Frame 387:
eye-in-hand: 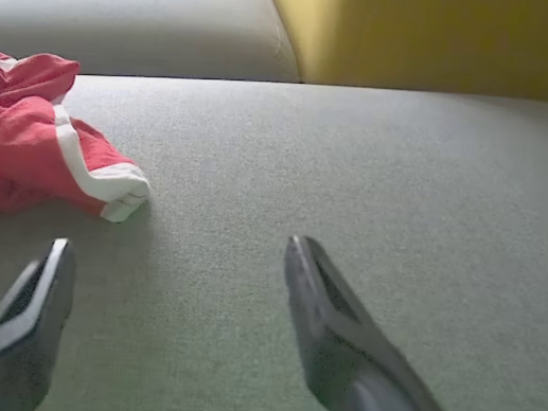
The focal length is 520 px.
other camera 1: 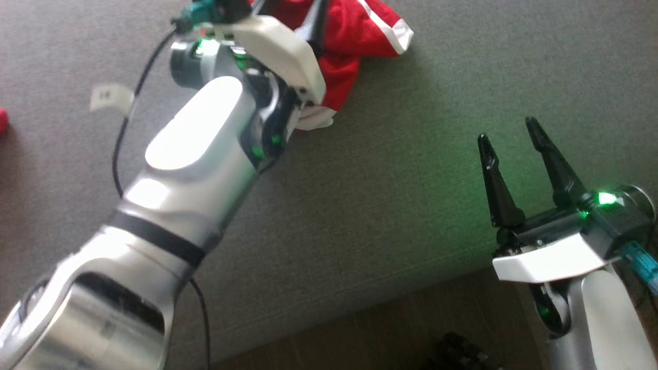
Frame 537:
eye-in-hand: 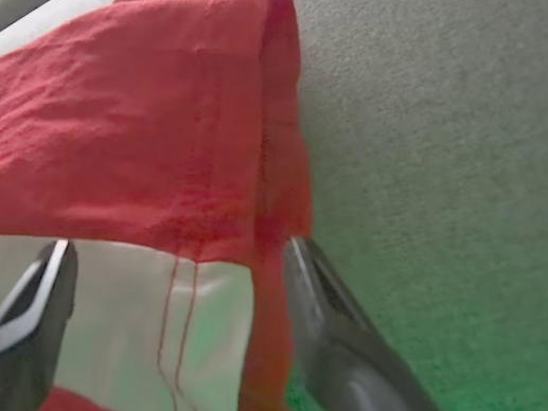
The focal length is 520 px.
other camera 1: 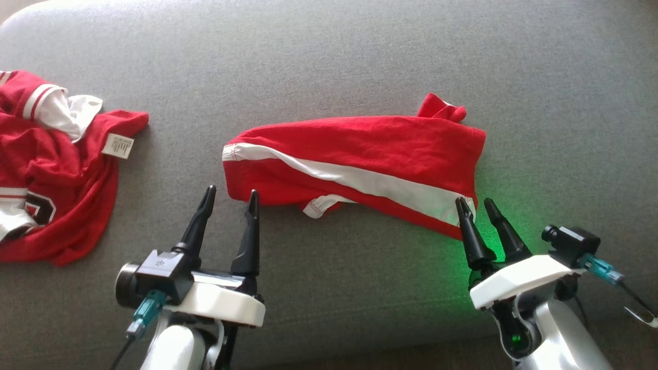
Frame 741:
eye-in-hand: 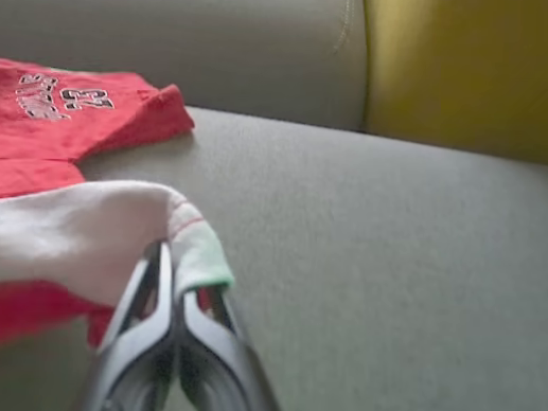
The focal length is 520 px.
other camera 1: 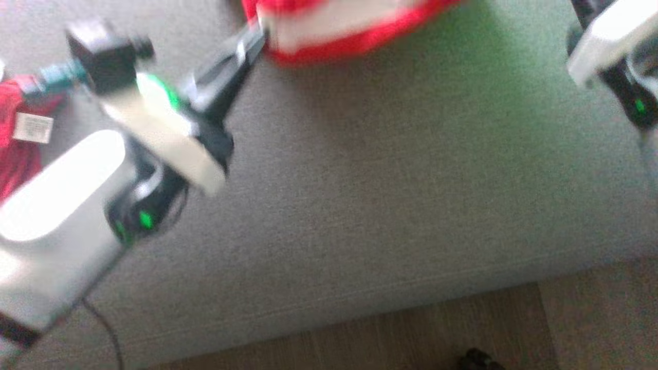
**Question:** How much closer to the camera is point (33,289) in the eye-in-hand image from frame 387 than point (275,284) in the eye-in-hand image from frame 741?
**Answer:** 15.5 cm.

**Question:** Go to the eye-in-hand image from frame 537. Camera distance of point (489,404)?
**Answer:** ~11.2 cm.

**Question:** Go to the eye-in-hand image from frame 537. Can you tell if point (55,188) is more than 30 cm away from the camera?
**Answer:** No.

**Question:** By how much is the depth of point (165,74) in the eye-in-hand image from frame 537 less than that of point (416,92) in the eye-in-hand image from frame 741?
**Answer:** 34.6 cm.

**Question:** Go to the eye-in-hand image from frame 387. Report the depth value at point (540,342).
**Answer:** ~24.5 cm.

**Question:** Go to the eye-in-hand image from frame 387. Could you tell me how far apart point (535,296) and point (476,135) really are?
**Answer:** ~17.2 cm.

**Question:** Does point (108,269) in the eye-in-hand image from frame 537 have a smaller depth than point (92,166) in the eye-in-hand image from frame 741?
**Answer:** Yes.

